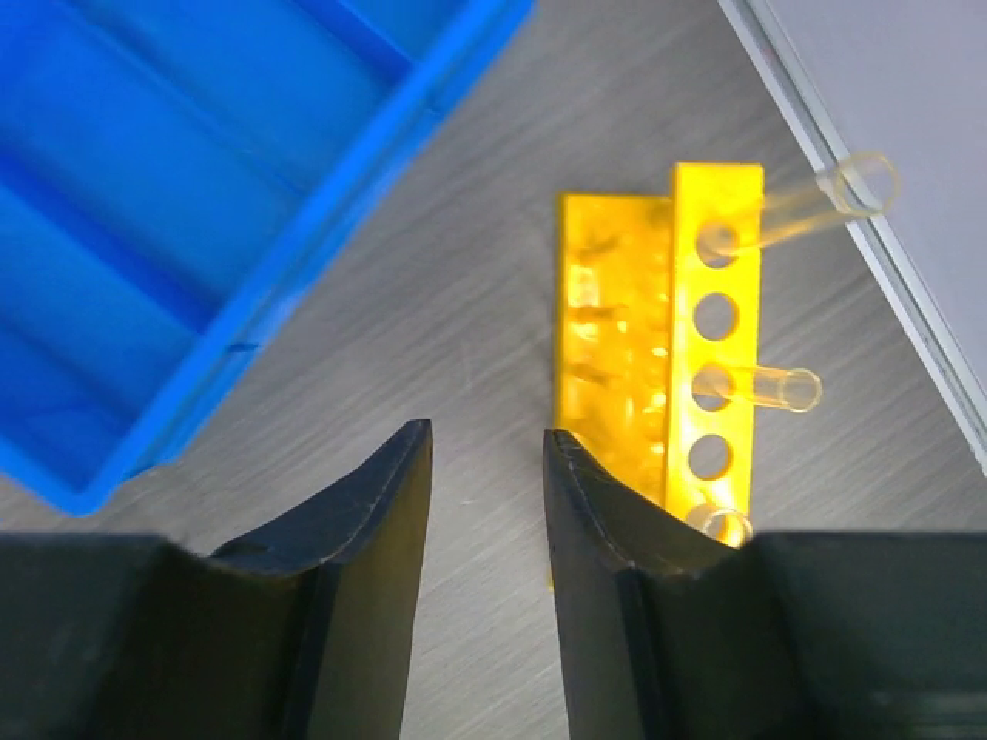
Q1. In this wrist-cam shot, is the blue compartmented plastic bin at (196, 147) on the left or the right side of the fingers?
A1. Left

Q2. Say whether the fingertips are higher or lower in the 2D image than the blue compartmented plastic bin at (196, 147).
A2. Lower

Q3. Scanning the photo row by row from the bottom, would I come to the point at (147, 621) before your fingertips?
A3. Yes

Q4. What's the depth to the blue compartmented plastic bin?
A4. 33.4 centimetres

